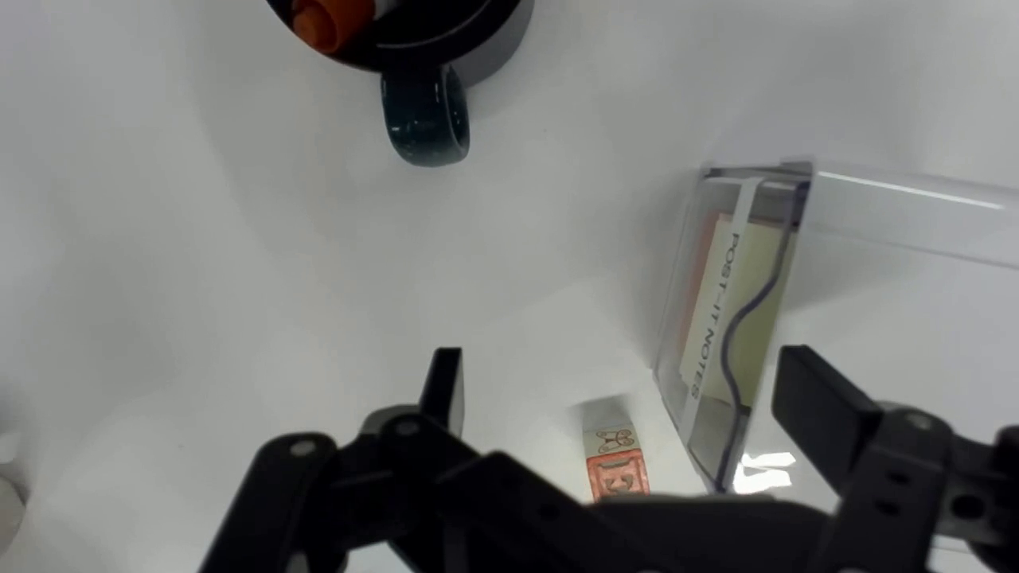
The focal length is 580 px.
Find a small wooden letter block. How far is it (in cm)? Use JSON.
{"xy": [617, 469], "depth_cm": 30.5}
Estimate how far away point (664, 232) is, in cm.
30.8
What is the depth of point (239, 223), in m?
0.317
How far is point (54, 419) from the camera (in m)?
0.350
